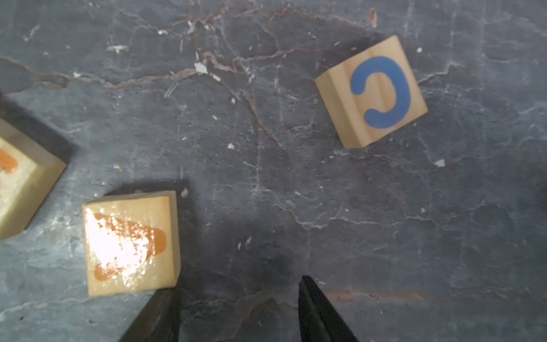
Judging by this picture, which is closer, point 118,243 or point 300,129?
point 118,243

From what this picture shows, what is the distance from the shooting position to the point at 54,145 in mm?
84

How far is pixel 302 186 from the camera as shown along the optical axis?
10.8cm

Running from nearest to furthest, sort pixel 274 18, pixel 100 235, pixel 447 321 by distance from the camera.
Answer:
pixel 100 235, pixel 274 18, pixel 447 321

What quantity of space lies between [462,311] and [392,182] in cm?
6.5

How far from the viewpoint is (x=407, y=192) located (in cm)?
11.9

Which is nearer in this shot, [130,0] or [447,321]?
[130,0]

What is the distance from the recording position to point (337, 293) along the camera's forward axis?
11.4 centimetres

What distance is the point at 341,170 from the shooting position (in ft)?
0.365

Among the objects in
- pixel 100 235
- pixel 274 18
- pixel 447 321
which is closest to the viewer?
pixel 100 235

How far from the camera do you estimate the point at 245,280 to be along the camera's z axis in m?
0.105

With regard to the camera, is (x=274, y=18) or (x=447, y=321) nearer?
(x=274, y=18)

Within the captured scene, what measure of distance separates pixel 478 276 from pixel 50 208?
0.611 ft

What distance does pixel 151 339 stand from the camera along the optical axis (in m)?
0.063

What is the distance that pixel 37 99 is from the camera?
8.2 cm

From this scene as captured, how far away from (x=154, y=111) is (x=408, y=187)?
0.114 m

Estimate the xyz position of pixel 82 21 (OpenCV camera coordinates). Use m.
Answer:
(-0.075, -0.055, 0.084)

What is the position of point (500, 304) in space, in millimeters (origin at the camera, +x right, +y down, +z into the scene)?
(103, 57, 132)

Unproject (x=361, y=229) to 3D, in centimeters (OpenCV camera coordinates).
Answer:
(3.7, 2.3, 11.5)

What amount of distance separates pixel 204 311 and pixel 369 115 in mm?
98

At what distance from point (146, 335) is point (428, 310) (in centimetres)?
12.0

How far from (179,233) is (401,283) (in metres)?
0.100

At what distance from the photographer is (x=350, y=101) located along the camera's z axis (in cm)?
9.5
